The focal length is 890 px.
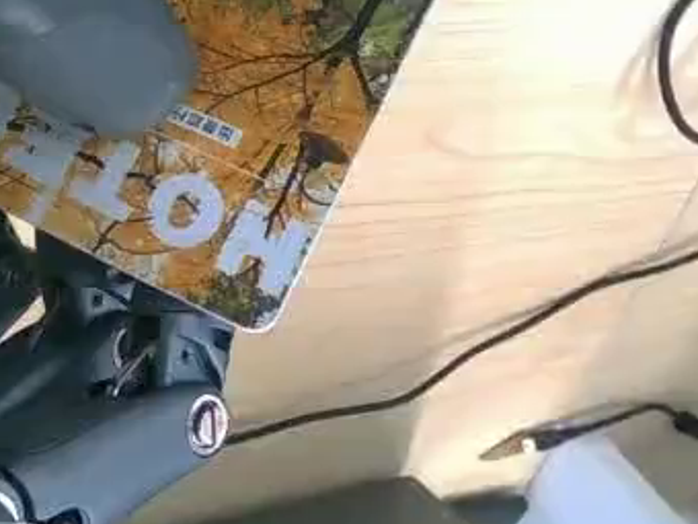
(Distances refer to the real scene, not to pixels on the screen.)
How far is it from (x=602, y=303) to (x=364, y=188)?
19.9 centimetres

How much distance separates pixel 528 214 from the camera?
0.429 meters

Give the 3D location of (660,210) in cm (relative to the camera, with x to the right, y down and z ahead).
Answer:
(14.9, -2.6, 47.7)

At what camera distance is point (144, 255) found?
0.391ft

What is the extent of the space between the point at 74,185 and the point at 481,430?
17.69 inches

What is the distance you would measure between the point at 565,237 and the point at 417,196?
10.4 cm

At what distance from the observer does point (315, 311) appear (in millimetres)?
400

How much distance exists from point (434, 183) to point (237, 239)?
26.8 centimetres

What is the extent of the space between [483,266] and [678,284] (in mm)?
149

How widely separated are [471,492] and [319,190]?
19.50 inches

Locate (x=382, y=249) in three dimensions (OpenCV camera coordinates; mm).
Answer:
(13, -6, 395)

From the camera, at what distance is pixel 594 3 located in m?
0.356

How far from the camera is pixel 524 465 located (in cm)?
59.4

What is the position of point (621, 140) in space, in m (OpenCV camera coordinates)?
(0.117, -0.054, 0.424)

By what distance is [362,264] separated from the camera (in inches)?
15.55

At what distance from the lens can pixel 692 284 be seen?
543 mm

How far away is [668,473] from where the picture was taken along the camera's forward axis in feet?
2.335

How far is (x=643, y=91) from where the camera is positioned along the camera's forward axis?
16.07 inches
